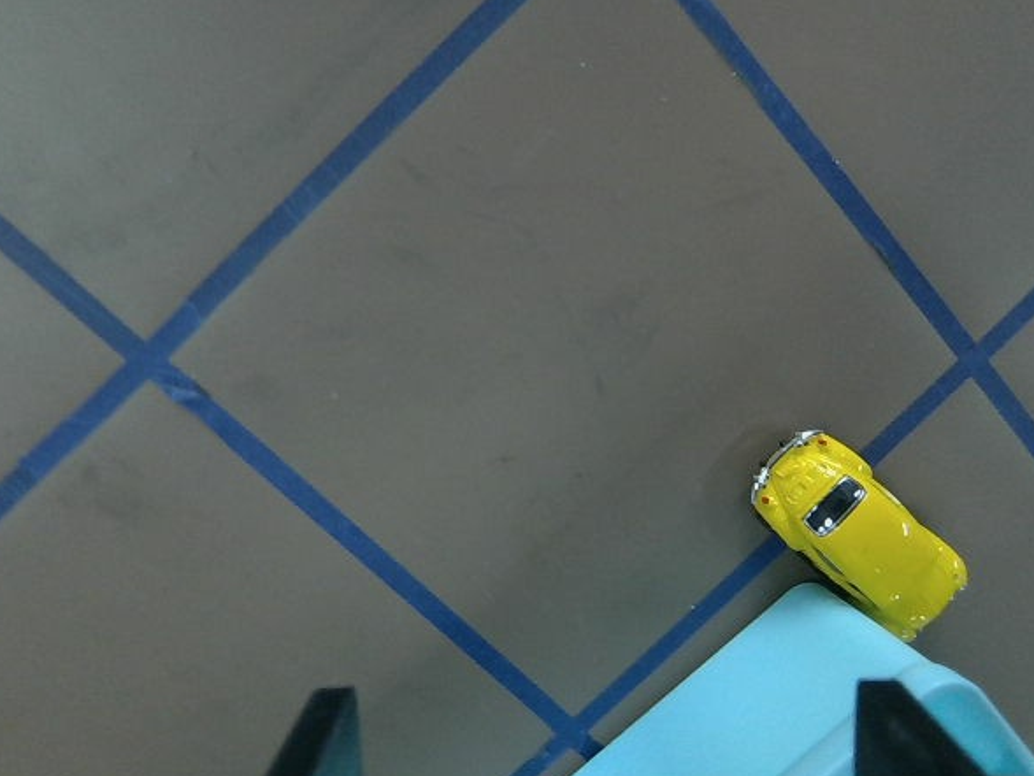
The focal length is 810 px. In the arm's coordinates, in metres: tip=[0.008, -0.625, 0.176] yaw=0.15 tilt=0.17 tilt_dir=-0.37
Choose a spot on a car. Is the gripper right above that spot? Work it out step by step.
Car: at (820, 495)
Spot straight below the gripper: (508, 476)
Error right in the picture ≈ 0.122 m
Error up in the picture ≈ -0.007 m
Picture right, in the arm's axes = (cos(yaw), sin(yaw)) = (cos(0.15), sin(0.15)) = (0.989, 0.149)
Picture up, in the arm's axes = (-sin(yaw), cos(yaw)) = (-0.149, 0.989)
Move = error right * picture right + error up * picture up = 0.122 * (0.989, 0.149) + (-0.007) * (-0.149, 0.989) = (0.122, 0.011) m
Target = tip + move = (0.008, -0.625) + (0.122, 0.011) = (0.130, -0.614) m
Length of the move = sqrt(0.122^2 + 0.011^2) = 0.122 m
Lined up (within 0.02 m)? 0.122 >= 0.02, so no
